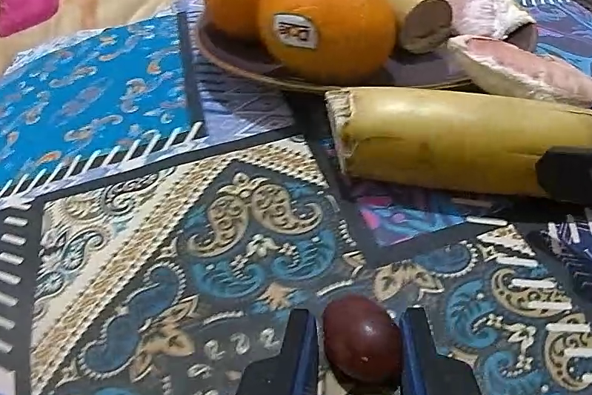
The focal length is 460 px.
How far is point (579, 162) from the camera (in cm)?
13.3
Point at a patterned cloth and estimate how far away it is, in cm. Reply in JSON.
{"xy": [23, 313], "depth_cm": 12.6}
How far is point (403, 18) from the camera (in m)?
0.214
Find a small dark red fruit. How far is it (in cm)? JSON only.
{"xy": [360, 333], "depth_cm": 11.2}
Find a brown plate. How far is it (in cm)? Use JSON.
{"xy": [270, 72], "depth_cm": 19.7}
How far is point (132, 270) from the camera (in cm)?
14.3
